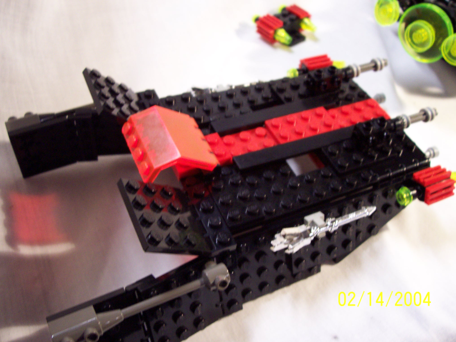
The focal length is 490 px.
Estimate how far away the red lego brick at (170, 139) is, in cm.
19.5
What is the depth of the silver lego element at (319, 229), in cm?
19.7
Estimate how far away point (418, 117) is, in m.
0.222
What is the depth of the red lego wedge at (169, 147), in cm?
19.5
